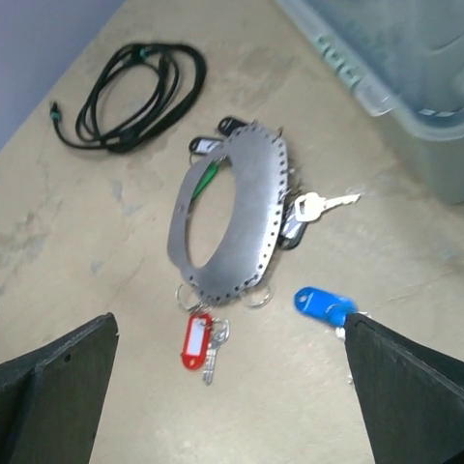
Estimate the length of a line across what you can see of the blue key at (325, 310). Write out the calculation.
True span ≈ 2.4 cm
Endpoints: (319, 321), (336, 294)
Apparent span = √((336 - 319)² + (321 - 294)²) = 32 px
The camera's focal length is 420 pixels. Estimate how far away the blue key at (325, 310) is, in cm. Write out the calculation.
Distance from the camera = focal length · true span / apparent span = 420 · 2.4 / 32 = 31.5 cm
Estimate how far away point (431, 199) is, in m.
0.317
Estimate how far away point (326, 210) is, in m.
0.352
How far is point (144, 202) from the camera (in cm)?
45.3
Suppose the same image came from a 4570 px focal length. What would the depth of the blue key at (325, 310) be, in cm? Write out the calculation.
Distance from the camera = focal length · true span / apparent span = 4570 · 2.4 / 32 = 342.8 cm
